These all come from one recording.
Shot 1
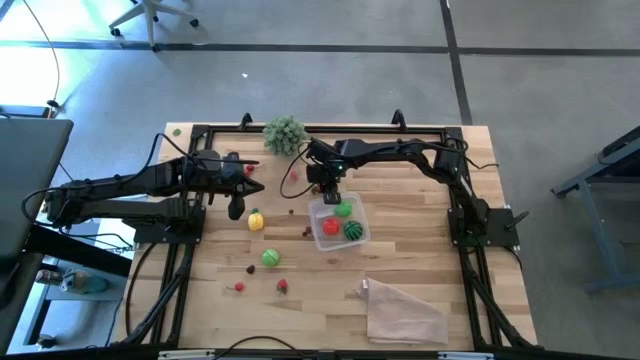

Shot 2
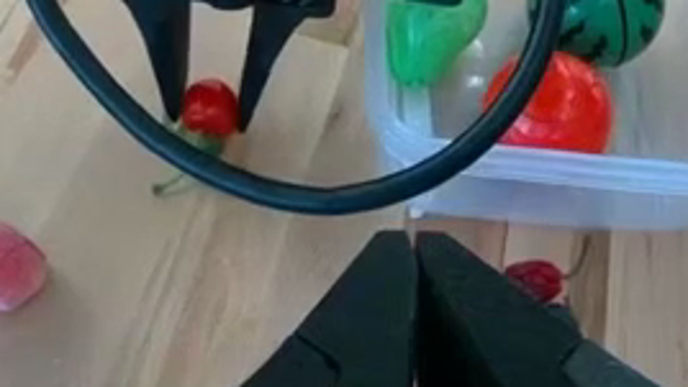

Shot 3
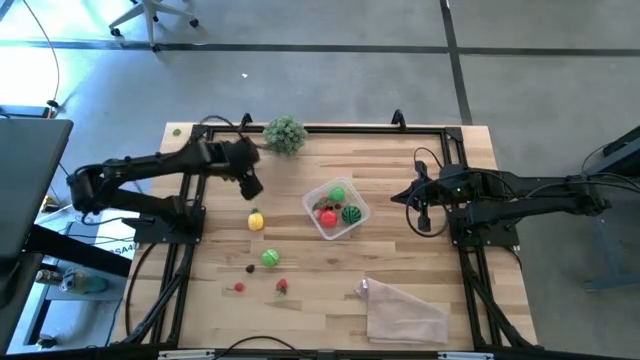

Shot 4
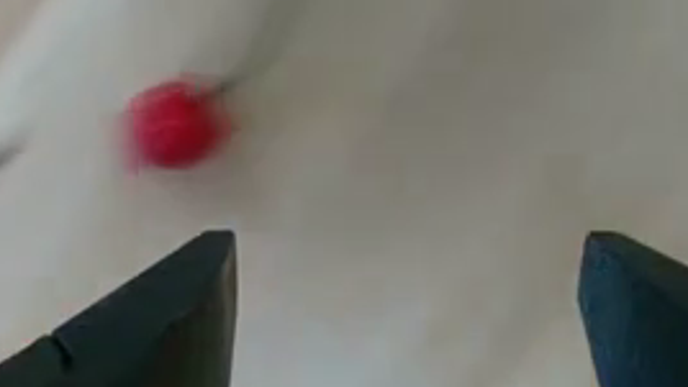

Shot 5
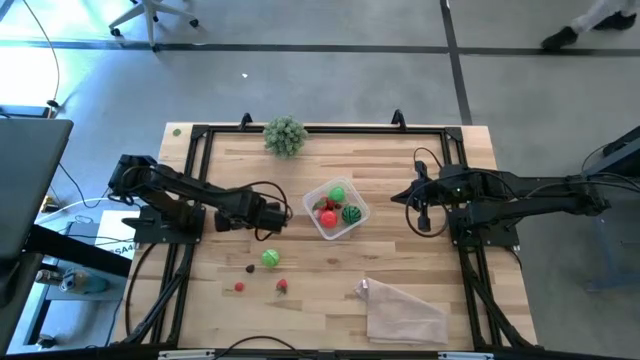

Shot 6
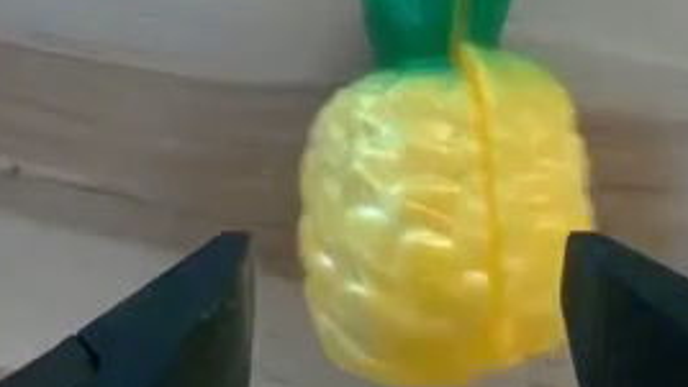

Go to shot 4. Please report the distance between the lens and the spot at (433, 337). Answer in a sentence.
It's about 0.219 m away.
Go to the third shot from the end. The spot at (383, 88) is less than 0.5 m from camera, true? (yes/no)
yes
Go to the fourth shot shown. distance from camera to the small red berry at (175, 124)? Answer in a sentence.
I'd say 0.211 m.
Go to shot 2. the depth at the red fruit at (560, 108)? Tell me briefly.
About 0.332 m from the camera.
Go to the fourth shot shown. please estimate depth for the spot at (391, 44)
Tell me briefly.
Around 0.217 m.
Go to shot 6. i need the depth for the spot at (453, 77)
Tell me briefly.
0.130 m from the camera.
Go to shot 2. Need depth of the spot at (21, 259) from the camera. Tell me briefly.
0.298 m or so.
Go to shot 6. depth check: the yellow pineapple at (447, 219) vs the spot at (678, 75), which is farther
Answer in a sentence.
The spot at (678, 75) is deeper.
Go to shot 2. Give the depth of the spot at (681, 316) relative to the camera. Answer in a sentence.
It's roughly 0.339 m from the lens.
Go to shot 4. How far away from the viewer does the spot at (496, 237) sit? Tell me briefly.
Depth: 0.215 m.
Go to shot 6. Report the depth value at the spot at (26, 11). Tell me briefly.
Estimated at 0.164 m.
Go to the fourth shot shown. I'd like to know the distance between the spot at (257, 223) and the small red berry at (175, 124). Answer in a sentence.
It's about 0.035 m.
